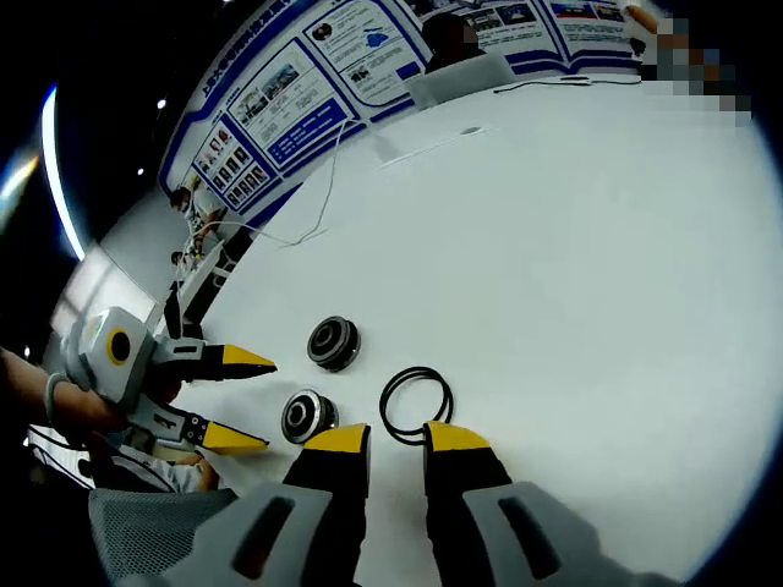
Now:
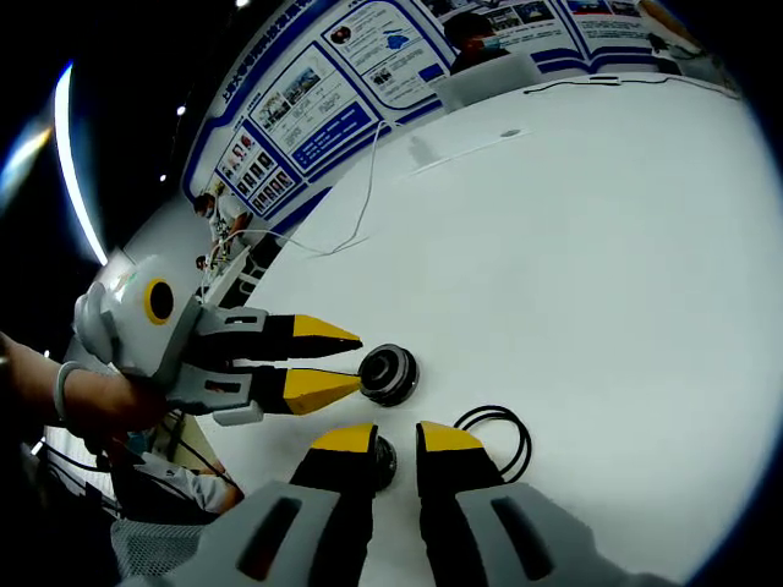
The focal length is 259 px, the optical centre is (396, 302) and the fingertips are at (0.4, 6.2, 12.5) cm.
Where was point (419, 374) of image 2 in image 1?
[360, 342]
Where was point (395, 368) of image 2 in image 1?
[338, 336]
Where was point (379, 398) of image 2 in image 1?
[323, 362]
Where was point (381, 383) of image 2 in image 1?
[324, 349]
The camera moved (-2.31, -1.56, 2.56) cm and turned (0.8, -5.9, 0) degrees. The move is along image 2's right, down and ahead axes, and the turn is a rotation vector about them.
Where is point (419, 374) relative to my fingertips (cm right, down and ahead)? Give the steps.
In image 1: (360, 342)
Lens distortion: small
Corrected for the turn = (360, 342) rotated by (-0.8, 5.9, 0) degrees = (387, 345)
Disparity in x = 387 - 419 = -32 px
Pixels from centre = 387 - 396 = -9 px
Depth = (focal length * move right - pixels from centre * move ahead) / disparity = (259 * (-2.31) - (-9) * 2.56) / (-32) = (-598.29 - (-23.04)) / (-32) = -575.25 / (-32) = 18.0 cm
Right of the camera = (x - centre x) * depth / focal length = (419 - 396) * 18.0 / 259 = 1.6 cm
Down from the camera = (y - centre y) * depth / focal length = (374 - 302) * 18.0 / 259 = 5.0 cm
From the fingertips = (right, down, depth) - fingertips = (1.6, 5.0, 18.0) - (0.4, 6.2, 12.5) = (1.2, -1.2, 5.5) cm
Between the fingers? no
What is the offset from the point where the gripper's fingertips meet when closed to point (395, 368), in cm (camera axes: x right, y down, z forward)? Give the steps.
In image 1: (338, 336)
Lens distortion: small
Corrected for the turn = (338, 336) rotated by (-0.8, 5.9, 0) degrees = (365, 339)
Disparity in x = 365 - 395 = -30 px
Pixels from centre = 365 - 396 = -31 px
Depth = (focal length * move right - pixels from centre * move ahead) / disparity = (259 * (-2.31) - (-31) * 2.56) / (-30) = (-598.29 - (-79.36)) / (-30) = -518.93 / (-30) = 17.3 cm
Right of the camera = (x - centre x) * depth / focal length = (395 - 396) * 17.3 / 259 = -0.1 cm
Down from the camera = (y - centre y) * depth / focal length = (368 - 302) * 17.3 / 259 = 4.4 cm
From the fingertips = (right, down, depth) - fingertips = (-0.1, 4.4, 17.3) - (0.4, 6.2, 12.5) = (-0.5, -1.8, 4.8) cm
Between the fingers? no
